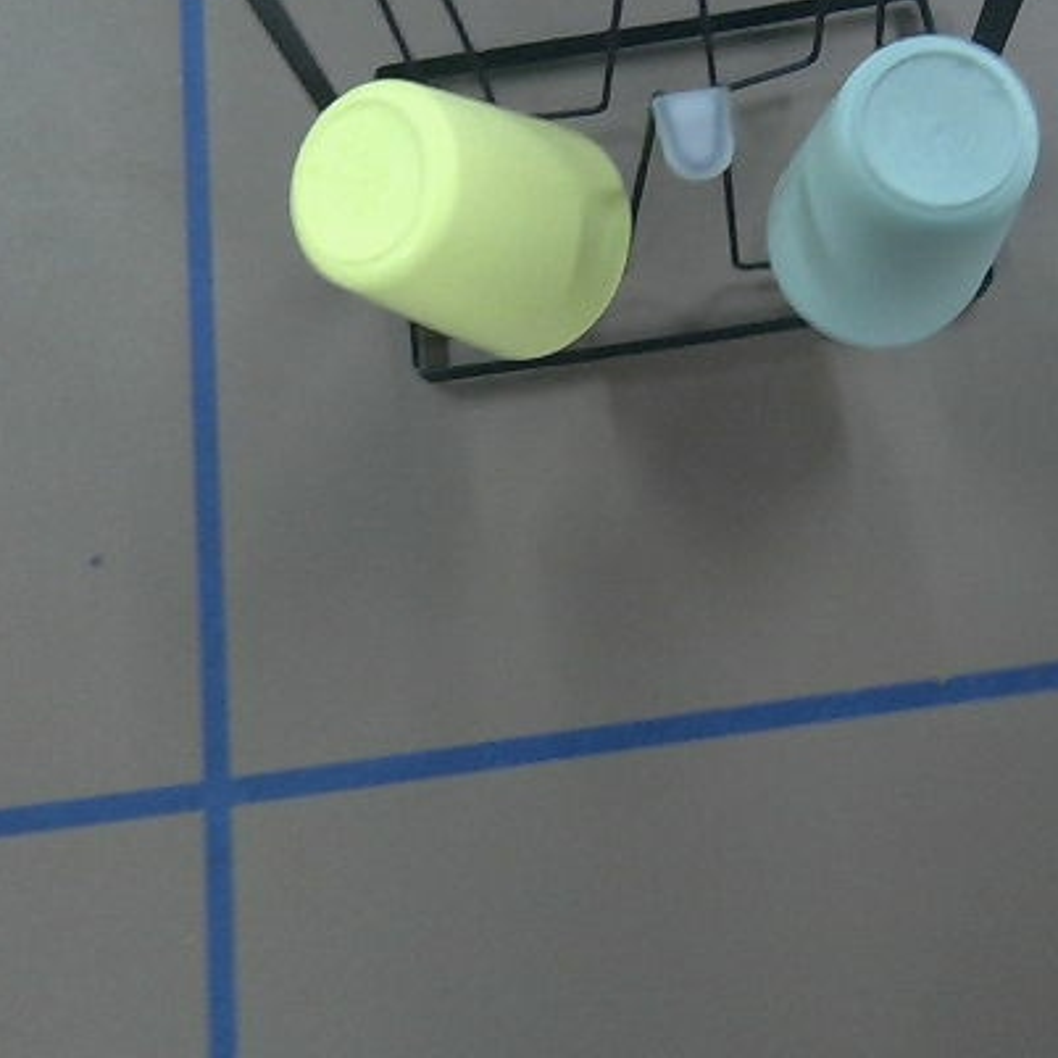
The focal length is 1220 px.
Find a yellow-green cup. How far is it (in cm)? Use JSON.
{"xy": [469, 217], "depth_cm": 32.8}
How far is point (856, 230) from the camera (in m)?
0.345
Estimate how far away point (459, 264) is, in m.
0.334
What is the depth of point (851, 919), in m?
0.438
